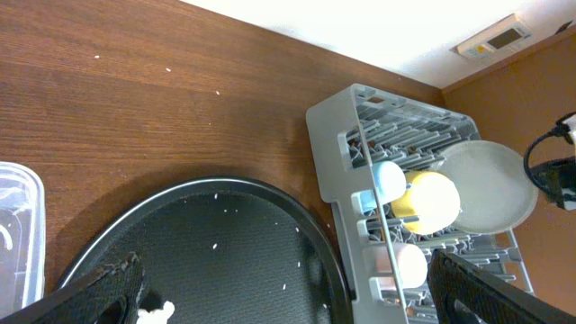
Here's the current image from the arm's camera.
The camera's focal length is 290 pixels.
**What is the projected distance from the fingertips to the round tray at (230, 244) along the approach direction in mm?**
209

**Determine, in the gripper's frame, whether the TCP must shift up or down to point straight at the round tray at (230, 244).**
down

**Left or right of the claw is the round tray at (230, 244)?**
left

